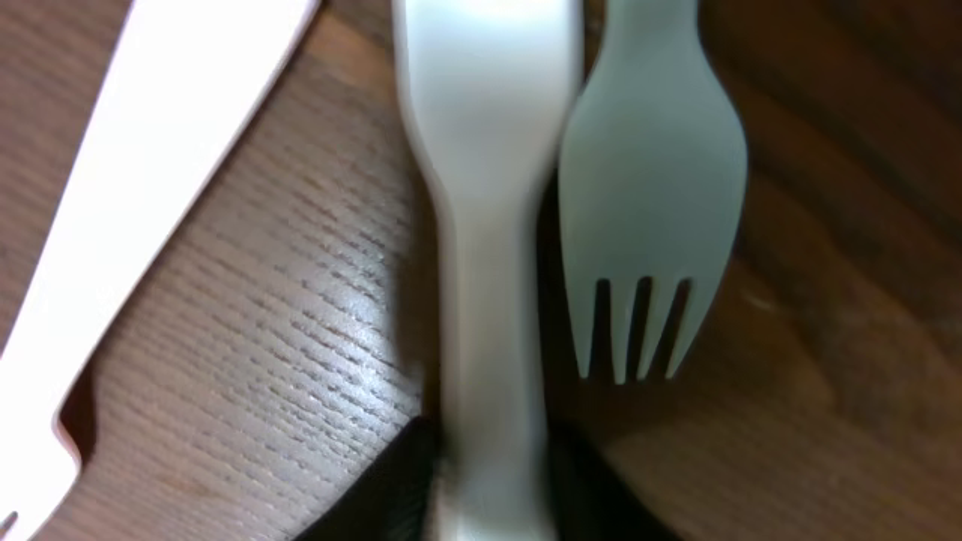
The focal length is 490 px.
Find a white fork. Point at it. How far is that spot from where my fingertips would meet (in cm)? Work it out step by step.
Where the fingertips would meet: at (480, 443), depth ≈ 9.5 cm
White fork: at (653, 170), depth ≈ 6.7 cm
Ahead = object depth − fingertip depth = 6.7 − 9.5 = -2.8 cm
Right of the fingertips ≈ 2.4 cm
Down from the fingertips ≈ -4.8 cm
Distance = √(ahead² + right² + down²) = √((-2.8)² + 2.4² + (-4.8)²) = 6.1 cm
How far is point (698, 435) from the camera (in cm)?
9.3
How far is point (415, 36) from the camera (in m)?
0.069
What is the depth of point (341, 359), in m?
0.095
